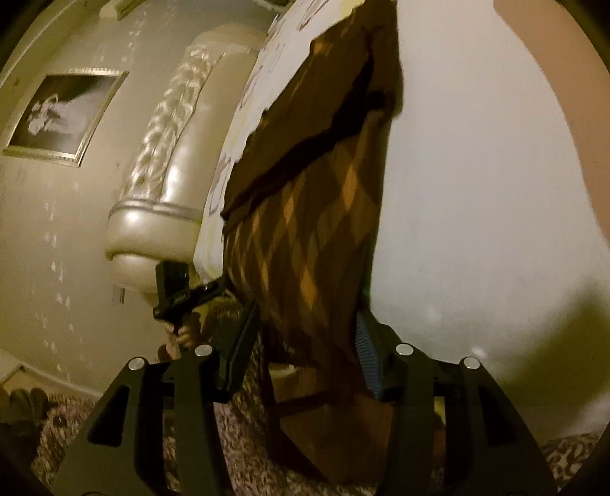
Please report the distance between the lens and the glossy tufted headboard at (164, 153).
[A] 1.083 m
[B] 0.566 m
[A] 1.083 m
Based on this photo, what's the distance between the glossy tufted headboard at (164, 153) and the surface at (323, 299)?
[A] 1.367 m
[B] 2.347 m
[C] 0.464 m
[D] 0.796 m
[A] 1.367 m
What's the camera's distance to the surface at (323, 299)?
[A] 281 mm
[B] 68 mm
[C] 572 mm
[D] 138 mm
[D] 138 mm
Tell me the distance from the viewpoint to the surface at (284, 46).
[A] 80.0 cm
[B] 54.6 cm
[B] 54.6 cm
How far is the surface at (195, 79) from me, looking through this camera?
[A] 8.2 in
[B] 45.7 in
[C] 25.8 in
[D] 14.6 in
[B] 45.7 in
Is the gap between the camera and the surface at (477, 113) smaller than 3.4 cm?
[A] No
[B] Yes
[A] No
